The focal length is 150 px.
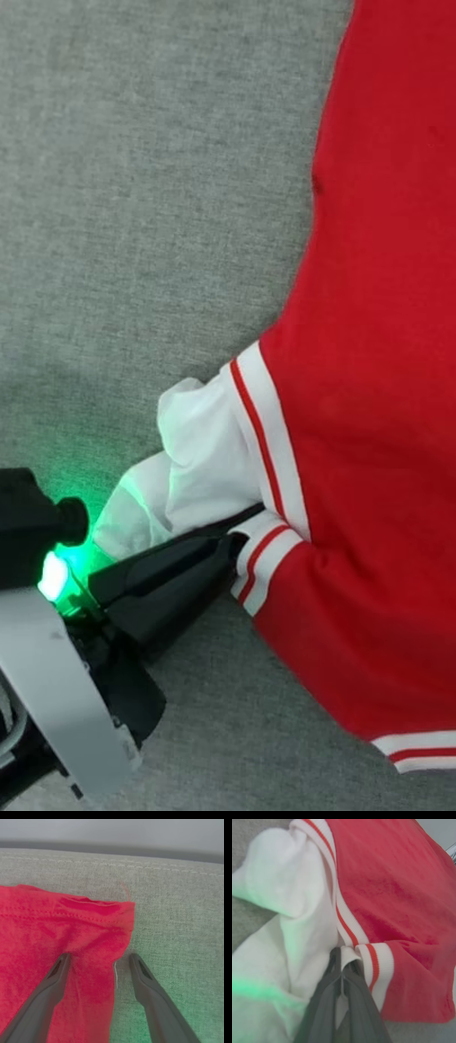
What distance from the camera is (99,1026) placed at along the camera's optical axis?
117mm

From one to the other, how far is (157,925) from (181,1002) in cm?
6.0

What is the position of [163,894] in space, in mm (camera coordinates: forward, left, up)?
(132, -42, 30)

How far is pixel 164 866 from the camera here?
0.135 meters

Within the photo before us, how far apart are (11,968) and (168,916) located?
127 millimetres

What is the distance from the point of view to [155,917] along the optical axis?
0.129 m

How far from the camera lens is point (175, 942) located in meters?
0.126

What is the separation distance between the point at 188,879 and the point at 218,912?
3.6 centimetres

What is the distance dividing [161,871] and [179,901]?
29mm

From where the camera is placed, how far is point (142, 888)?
132 millimetres

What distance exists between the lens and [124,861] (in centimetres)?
13.4

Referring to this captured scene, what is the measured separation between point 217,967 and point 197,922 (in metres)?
0.037

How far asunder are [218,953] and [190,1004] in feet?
0.149

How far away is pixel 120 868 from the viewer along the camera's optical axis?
0.438ft

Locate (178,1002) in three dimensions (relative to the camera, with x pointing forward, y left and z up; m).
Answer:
(0.117, -0.048, -0.053)

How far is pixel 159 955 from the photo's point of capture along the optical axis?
0.404ft

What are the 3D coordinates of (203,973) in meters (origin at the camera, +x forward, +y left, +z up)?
(0.122, -0.069, -0.033)

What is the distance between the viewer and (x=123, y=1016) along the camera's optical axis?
12.1 centimetres
